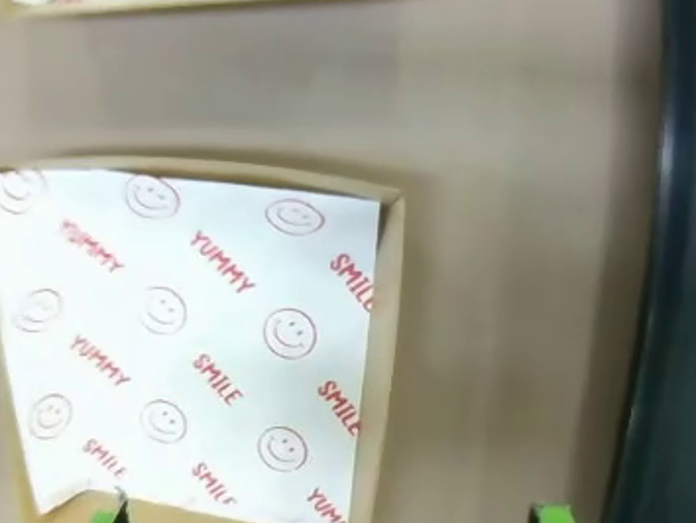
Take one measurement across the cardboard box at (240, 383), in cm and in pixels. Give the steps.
Actual span ≈ 13.1 cm
Edges: (4, 365), (388, 395)
Span in the image = √((388 - 4)² + (395 - 365)²) = 385 px
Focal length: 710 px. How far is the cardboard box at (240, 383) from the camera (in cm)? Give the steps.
Distance from the camera = focal length × actual span / span in the image = 710 × 13.1 / 385 = 24.2 cm
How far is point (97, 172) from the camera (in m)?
0.210
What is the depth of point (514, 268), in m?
0.214
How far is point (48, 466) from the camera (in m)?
0.254
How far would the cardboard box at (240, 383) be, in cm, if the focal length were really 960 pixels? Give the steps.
Distance from the camera = focal length × actual span / span in the image = 960 × 13.1 / 385 = 32.7 cm
